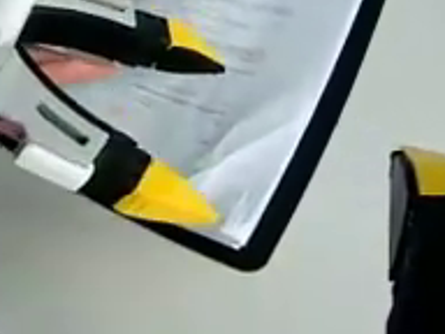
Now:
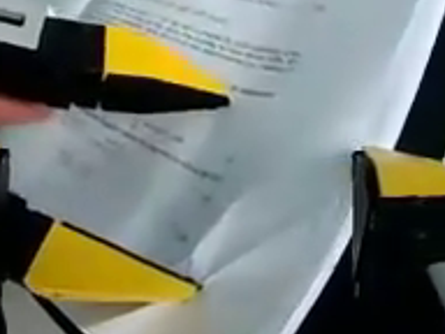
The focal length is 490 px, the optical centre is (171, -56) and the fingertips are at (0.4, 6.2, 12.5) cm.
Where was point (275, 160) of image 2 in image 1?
[253, 107]
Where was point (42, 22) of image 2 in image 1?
[134, 11]
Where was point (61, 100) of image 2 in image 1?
[133, 62]
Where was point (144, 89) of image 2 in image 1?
[188, 57]
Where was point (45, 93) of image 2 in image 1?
[126, 60]
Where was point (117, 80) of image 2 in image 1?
[176, 49]
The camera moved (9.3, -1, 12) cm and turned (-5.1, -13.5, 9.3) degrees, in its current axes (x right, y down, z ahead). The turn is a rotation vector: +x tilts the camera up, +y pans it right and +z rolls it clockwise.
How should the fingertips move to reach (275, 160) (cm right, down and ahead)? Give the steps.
In image 1: (253, 107)
Lens distortion: large, but it has little effect on this depth
With the camera's turn undone = (253, 107) rotated by (5.1, 13.5, -9.3) degrees = (399, 45)
Parallax in x = 399 − 275 = 124 px
Pixels from centre = 399 − 171 = 228 px
Depth = (focal length × move right − pixels from centre × move ahead) ÷ parallax = (490 × 9.3 − 228 × 12) ÷ 124 = (4557 − 2736) ÷ 124 = 1821 ÷ 124 = 14.7 cm
Right of the camera ≈ 3.4 cm
Down from the camera ≈ 7.1 cm
Offset = (right, down, depth) − fingertips = (3.4, 7.1, 14.7) − (0.4, 6.2, 12.5) = (3.0, 0.9, 2.2) cm
Between the fingers? no
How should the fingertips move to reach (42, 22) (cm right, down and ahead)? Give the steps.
In image 1: (134, 11)
Lens distortion: small
With the camera's turn undone = (134, 11) rotated by (5.1, 13.5, -9.3) degrees = (257, -37)
Parallax in x = 257 − 42 = 215 px
Pixels from centre = 257 − 171 = 86 px
Depth = (focal length × move right − pixels from centre × move ahead) ÷ parallax = (490 × 9.3 − 86 × 12) ÷ 215 = (4557 − 1032) ÷ 215 = 3525 ÷ 215 = 16.4 cm
Right of the camera = (x − centre x) × depth ÷ focal length = (42 − 171) × 16.4 ÷ 490 = -4.3 cm
Down from the camera = (y − centre y) × depth ÷ focal length = (22 − (-56)) × 16.4 ÷ 490 = 2.6 cm
Offset = (right, down, depth) − fingertips = (-4.3, 2.6, 16.4) − (0.4, 6.2, 12.5) = (-4.7, -3.6, 3.9) cm
Between the fingers? no
